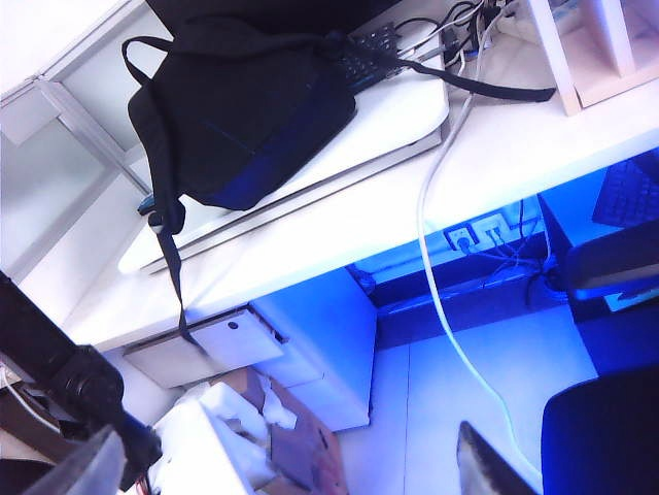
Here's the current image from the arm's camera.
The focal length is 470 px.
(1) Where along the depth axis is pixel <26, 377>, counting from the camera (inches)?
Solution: 18 inches
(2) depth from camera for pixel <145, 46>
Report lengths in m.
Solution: 1.16 meters
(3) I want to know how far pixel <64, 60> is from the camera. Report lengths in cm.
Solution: 120 centimeters
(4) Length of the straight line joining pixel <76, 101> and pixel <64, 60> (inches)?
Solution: 4 inches
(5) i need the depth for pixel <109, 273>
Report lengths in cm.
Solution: 113 centimeters
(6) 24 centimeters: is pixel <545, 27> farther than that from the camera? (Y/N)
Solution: Y
